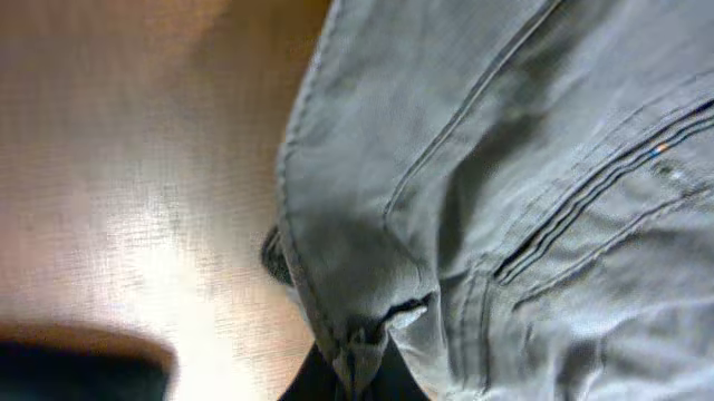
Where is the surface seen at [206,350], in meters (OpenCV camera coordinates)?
(-0.059, 0.059, 0.141)

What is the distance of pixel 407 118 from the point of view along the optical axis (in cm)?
10.2

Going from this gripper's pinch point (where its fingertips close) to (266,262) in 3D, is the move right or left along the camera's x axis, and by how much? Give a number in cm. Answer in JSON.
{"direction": "left", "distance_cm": 2.9}

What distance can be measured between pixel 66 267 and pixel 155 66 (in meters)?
0.071

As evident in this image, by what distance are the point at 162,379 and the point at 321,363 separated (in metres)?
0.115

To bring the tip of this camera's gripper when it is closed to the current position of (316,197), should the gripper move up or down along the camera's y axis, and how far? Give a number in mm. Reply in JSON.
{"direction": "up", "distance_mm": 35}

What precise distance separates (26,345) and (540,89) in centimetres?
18.8

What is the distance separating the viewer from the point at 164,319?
126 millimetres

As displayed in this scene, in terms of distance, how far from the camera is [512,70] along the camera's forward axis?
0.102 m

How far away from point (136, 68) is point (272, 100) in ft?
0.094

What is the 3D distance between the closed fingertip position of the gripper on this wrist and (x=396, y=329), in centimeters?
4.2

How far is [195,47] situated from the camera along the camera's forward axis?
0.075 m

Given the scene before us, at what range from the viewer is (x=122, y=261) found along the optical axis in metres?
0.108

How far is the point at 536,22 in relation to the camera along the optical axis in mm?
95

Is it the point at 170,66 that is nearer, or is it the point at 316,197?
the point at 170,66

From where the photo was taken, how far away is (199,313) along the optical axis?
127 millimetres

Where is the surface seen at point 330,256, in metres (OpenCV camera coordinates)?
(-0.009, 0.017, 0.112)

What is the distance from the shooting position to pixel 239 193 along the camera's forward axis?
0.325 feet

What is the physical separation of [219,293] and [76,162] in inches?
2.29

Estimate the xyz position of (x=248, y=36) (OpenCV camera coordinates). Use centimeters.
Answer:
(-2.3, -3.5, 7.6)

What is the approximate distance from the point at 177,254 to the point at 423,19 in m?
0.096

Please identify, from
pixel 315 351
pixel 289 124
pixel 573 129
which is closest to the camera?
pixel 315 351

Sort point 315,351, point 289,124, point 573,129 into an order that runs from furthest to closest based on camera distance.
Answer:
point 573,129
point 289,124
point 315,351

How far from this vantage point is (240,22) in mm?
74

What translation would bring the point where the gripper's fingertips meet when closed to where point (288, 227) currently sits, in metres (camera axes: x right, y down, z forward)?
(-0.019, -0.026, 0.010)
